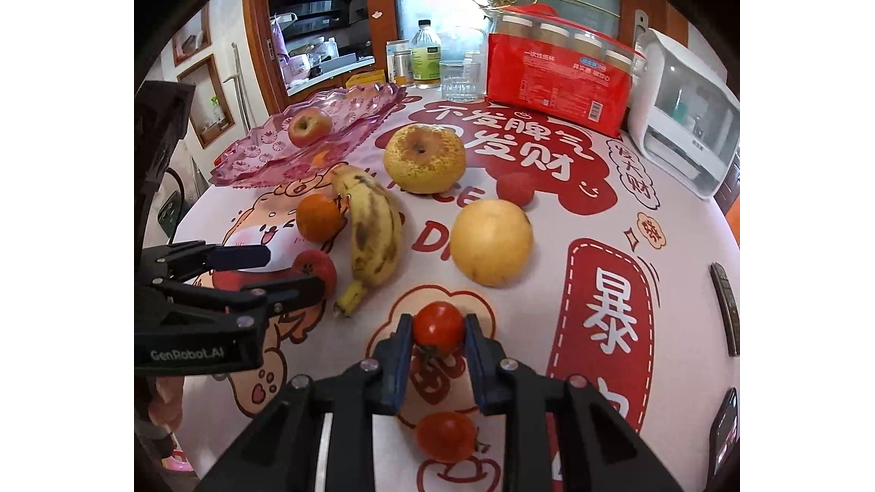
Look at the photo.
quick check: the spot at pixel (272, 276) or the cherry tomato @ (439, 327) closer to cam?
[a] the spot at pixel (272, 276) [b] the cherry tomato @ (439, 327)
b
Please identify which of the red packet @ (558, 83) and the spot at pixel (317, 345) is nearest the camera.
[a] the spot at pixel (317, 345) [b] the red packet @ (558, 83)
a
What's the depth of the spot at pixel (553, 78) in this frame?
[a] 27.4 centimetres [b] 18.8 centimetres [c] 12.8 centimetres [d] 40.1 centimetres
a
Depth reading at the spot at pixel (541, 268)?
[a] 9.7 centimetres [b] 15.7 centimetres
b
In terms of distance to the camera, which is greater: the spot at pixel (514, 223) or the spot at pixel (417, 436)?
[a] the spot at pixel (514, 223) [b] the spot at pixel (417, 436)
a
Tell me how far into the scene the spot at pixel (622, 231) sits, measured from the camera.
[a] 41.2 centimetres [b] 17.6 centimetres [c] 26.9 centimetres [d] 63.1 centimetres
b
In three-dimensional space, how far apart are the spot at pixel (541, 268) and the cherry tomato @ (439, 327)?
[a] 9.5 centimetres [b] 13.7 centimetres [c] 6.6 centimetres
a
